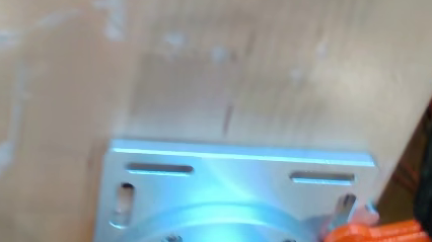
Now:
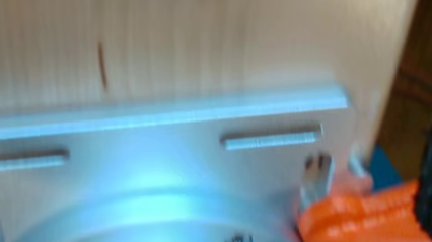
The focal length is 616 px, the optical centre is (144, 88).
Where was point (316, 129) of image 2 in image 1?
[351, 178]
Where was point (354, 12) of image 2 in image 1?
[388, 110]
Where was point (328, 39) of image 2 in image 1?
[368, 124]
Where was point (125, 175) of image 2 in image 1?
[222, 190]
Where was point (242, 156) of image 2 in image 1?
[300, 189]
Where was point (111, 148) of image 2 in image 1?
[219, 171]
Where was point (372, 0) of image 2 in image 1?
[400, 105]
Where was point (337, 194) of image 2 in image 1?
[354, 223]
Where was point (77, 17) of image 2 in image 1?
[223, 89]
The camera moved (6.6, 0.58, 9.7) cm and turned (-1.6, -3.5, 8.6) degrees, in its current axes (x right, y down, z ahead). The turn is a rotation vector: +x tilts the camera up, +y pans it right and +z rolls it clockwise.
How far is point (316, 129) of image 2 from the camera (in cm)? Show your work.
Same point in image 1: (351, 178)
Lens distortion: small
With the camera's turn undone = (351, 178) rotated by (1.6, 3.5, -8.6) degrees = (403, 127)
Parallax in x = 403 − 316 = 87 px
Pixels from centre = 403 − 144 = 259 px
Depth = (focal length × move right − pixels from centre × move ahead) ÷ parallax = (616 × 6.6 − 259 × 9.7) ÷ 87 = (4065.6 − 2512.3) ÷ 87 = 1553.3 ÷ 87 = 17.9 cm
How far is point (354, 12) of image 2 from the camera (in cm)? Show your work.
Same point in image 1: (388, 110)
Lens distortion: small
With the camera's turn undone = (388, 110) rotated by (1.6, 3.5, -8.6) degrees = (432, 53)
Parallax in x = 432 − 354 = 78 px
Pixels from centre = 432 − 144 = 288 px
Depth = (focal length × move right − pixels from centre × move ahead) ÷ parallax = (616 × 6.6 − 288 × 9.7) ÷ 78 = (4065.6 − 2793.6) ÷ 78 = 1272 ÷ 78 = 16.3 cm
